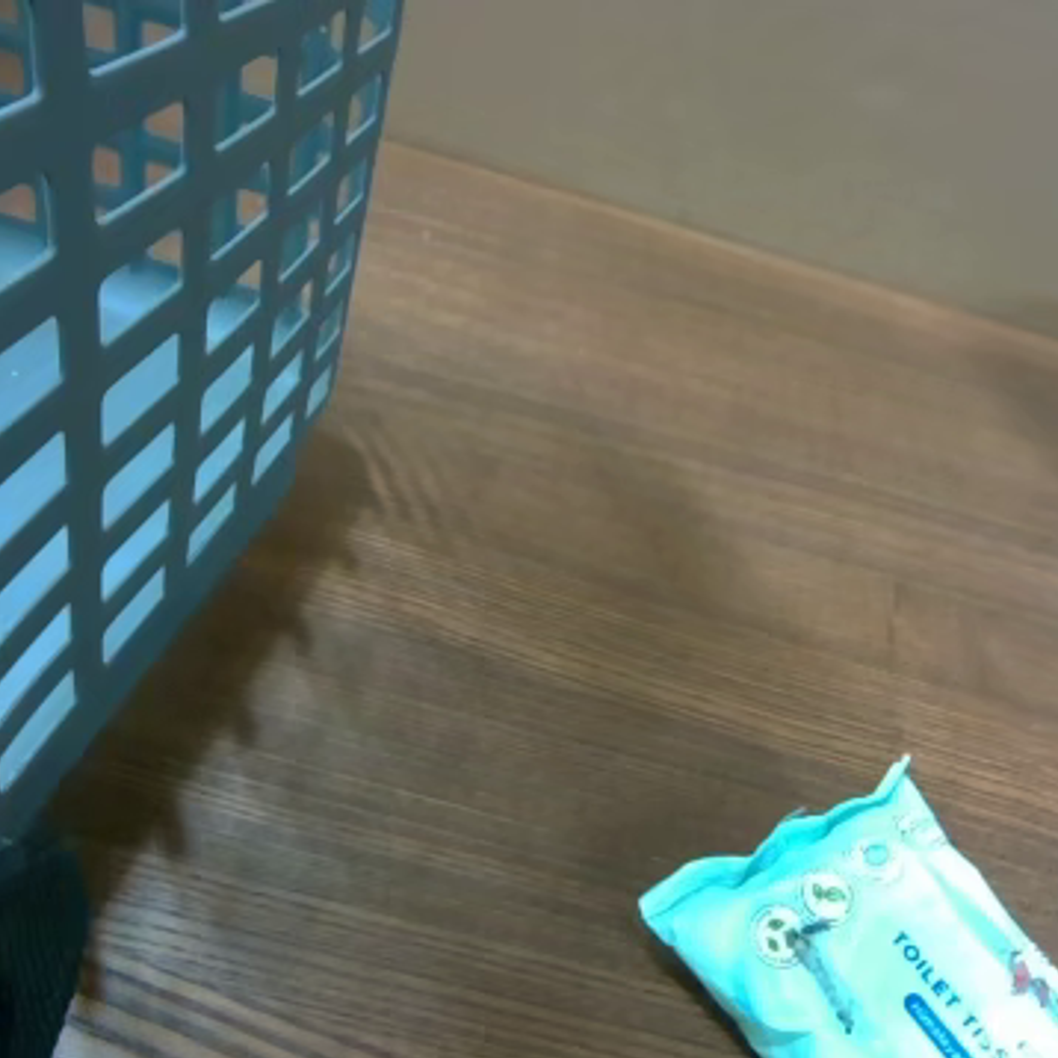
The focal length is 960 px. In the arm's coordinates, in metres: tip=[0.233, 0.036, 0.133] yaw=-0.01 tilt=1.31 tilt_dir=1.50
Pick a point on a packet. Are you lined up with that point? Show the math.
Packet: pixel (846, 935)
Spot straight below the gripper: below the image
Error right in the image ≈ 0.089 m
Error up in the image ≈ 0.057 m
Image right, in the arm's axes = (cos(yaw), sin(yaw)) = (cos(-0.01), sin(-0.01)) = (1.000, -0.010)
Image up, in the arm's axes = (-sin(yaw), cos(yaw)) = (0.010, 1.000)
Move = error right × image right + error up × image up = 0.089 × (1.000, -0.010) + 0.057 × (0.010, 1.000) = (0.090, 0.056) m
Goal = tip + move = (0.233, 0.036) + (0.090, 0.056) = (0.323, 0.092) m
Distance to move = √(0.090² + 0.056²) = 0.106 m
Lined up (within 0.02 m)? 0.106 ≥ 0.02, so no
